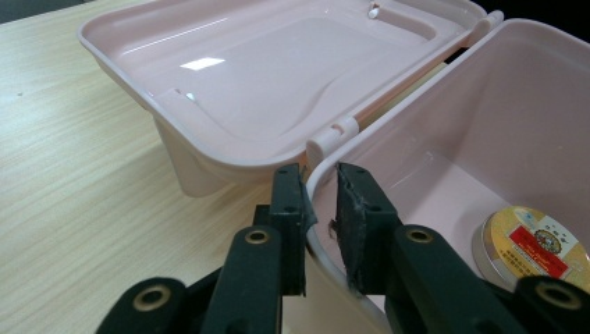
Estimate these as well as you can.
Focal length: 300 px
Depth of the spot at pixel 25,31 from the viewer? Use a full sentence. The spot at pixel 25,31 sits 0.311 m from the camera.
what is distance of the box located at 523,120 to the camera
Use a full sentence. The box located at 523,120 lies at roughly 0.221 m from the camera.
Can you tell how far the spot at pixel 217,48 is from the camera? Use a full sentence. The image puts the spot at pixel 217,48 at a depth of 0.205 m.
Need depth of the spot at pixel 569,297 from the camera. Use a full sentence. From the viewpoint of this photo, the spot at pixel 569,297 is 0.054 m away.
For the spot at pixel 0,95 and the spot at pixel 384,210, how much farther from the camera is the first? Use a full sentence. The spot at pixel 0,95 sits deeper in the scene than the spot at pixel 384,210, by 0.185 m.
